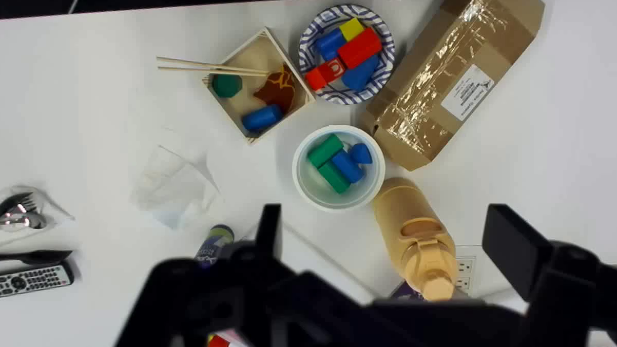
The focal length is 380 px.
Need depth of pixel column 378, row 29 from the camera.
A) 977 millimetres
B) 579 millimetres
B) 579 millimetres
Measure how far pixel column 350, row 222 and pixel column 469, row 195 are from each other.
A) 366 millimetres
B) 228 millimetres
B) 228 millimetres
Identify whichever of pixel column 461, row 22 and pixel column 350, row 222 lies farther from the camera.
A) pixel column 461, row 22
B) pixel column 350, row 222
B) pixel column 350, row 222
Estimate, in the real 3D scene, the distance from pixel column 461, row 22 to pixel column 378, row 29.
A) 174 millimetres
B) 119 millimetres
B) 119 millimetres
